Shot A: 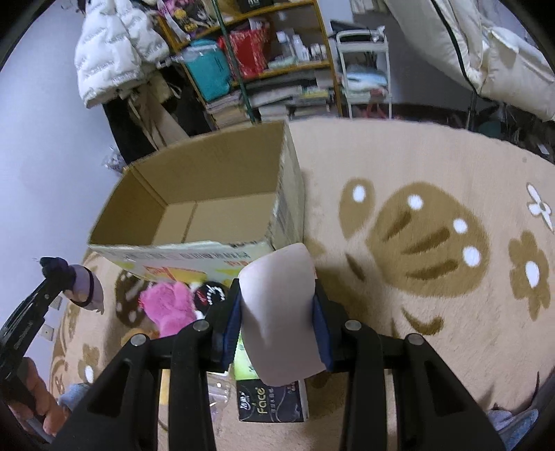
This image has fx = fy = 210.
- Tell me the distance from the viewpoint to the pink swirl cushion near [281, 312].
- The depth is 0.098 m.
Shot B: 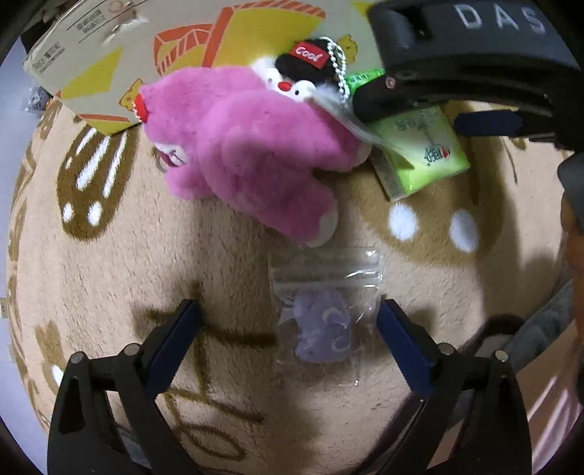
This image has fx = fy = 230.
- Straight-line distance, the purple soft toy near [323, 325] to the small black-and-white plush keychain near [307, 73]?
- Roughly 0.130 m in a straight line.
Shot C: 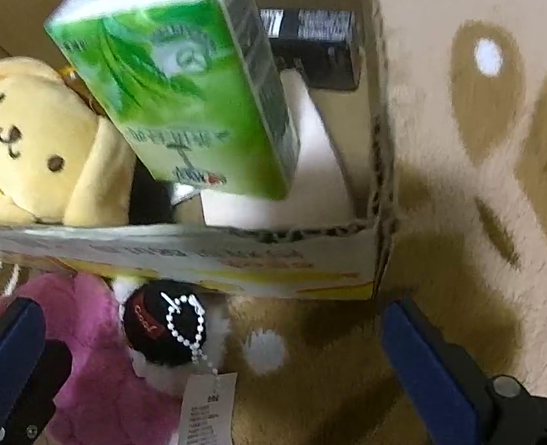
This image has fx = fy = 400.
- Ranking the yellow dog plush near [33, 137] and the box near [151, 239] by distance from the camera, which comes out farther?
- I think the yellow dog plush.
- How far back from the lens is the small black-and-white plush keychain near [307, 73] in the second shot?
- About 0.092 m from the camera.
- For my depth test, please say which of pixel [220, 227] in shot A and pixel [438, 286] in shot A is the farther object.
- That's pixel [220, 227] in shot A.
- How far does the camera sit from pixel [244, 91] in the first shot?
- I'd say 0.806 m.
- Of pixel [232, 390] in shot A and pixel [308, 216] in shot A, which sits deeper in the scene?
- pixel [308, 216] in shot A
